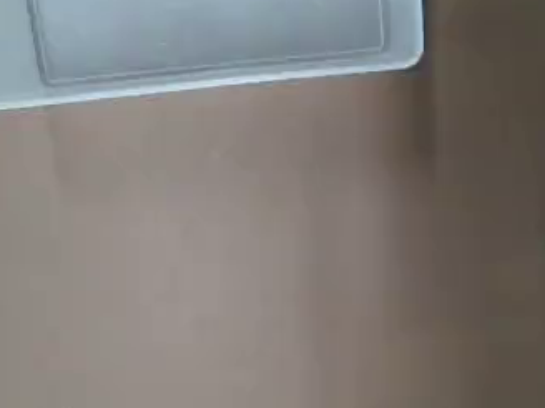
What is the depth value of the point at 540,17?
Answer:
21.0 in or so.
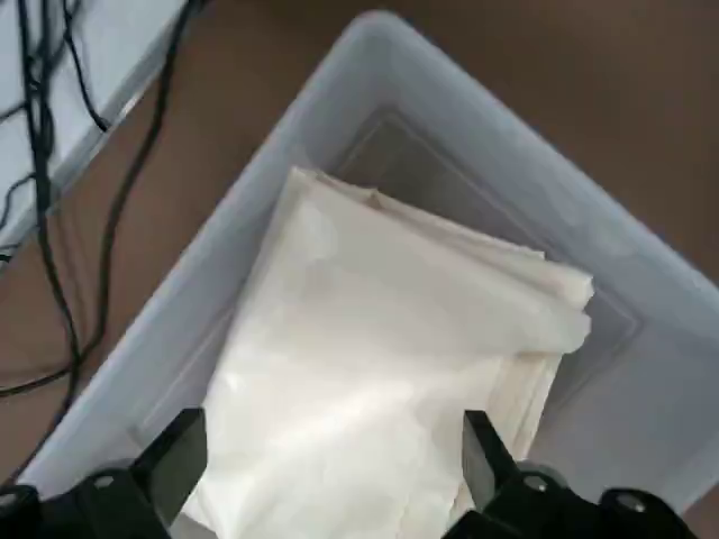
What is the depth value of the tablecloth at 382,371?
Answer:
9.1 in or so.
